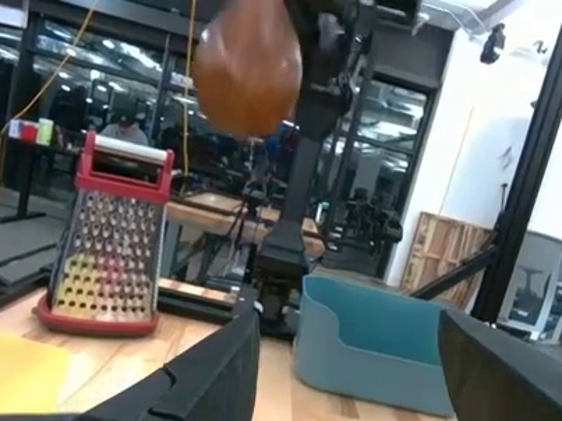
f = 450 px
Starting at the middle of the photo, does the path to the grater head towards or away from the left border?
A. towards B. away from
A. towards
To slide the grater to the nearest side edge of the photo, which way should it move, left or right?
A. right B. left
B. left
